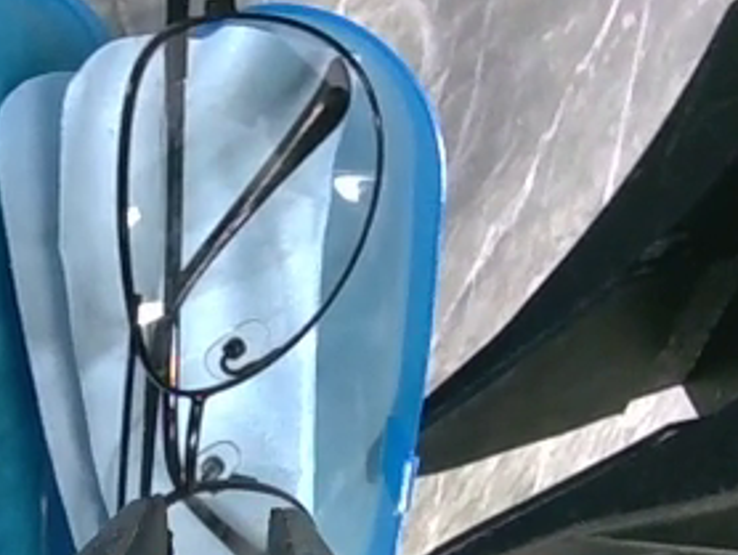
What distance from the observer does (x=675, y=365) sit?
24.0 cm

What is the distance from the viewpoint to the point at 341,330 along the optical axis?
0.635 feet

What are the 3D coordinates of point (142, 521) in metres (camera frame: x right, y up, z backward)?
(-0.029, -0.031, -0.128)

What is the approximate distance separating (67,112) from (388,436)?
0.086 metres

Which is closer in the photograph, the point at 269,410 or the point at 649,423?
the point at 269,410

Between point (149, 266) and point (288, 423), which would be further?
point (288, 423)

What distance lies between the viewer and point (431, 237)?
0.627 ft

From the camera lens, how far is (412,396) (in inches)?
7.78

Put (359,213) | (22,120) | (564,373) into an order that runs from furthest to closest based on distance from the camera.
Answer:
(564,373) → (359,213) → (22,120)

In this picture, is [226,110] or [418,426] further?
[418,426]

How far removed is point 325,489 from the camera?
0.660ft

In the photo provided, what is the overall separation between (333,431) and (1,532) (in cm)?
6.5

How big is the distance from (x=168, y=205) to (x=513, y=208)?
0.165m

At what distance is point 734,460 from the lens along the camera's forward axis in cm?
17.8

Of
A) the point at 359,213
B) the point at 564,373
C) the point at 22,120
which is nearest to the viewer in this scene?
the point at 22,120

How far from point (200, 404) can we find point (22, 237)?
0.139ft

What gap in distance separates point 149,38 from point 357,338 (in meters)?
0.067

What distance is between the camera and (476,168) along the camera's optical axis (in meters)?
0.292

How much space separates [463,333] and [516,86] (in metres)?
0.070

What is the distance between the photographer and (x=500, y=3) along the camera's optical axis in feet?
0.919

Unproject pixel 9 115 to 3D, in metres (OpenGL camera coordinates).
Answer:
(-0.056, 0.025, -0.160)

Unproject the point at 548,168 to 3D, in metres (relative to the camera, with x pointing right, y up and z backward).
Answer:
(0.053, 0.032, -0.326)

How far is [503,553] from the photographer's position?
0.200 meters
